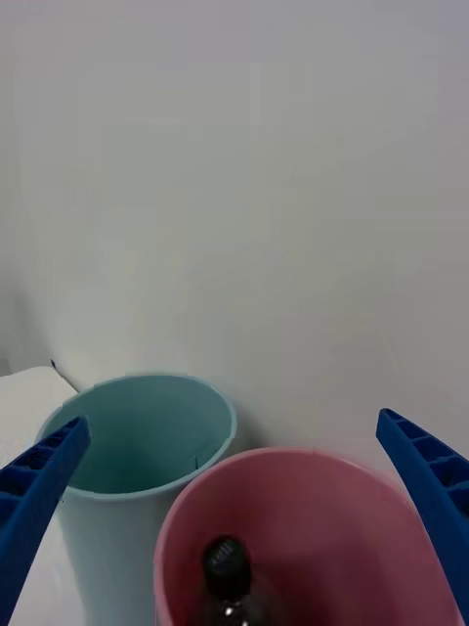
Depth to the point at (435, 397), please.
The depth is 0.232m.
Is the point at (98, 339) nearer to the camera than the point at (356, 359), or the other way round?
It looks like the point at (356, 359) is nearer.
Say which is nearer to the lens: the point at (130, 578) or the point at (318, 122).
I'd say the point at (318, 122).
